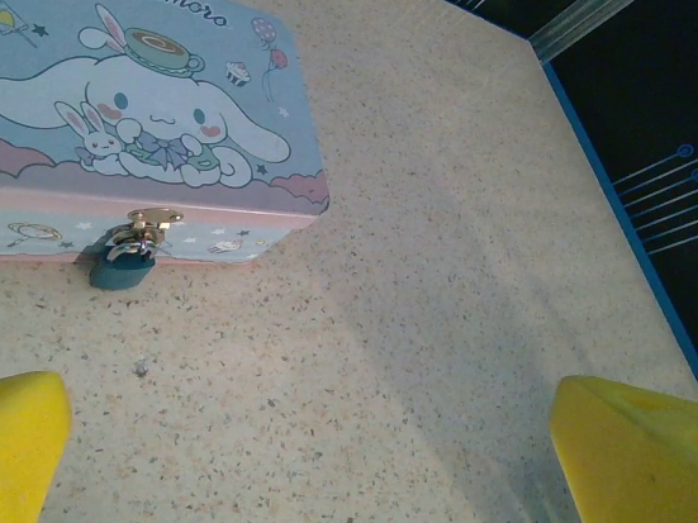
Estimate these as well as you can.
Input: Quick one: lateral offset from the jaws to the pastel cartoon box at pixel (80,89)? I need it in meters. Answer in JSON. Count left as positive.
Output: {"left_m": 0.091}
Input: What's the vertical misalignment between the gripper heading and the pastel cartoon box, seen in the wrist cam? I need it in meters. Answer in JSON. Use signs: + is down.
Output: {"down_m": -0.030}
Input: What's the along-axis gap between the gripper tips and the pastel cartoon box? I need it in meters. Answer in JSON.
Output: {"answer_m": 0.127}
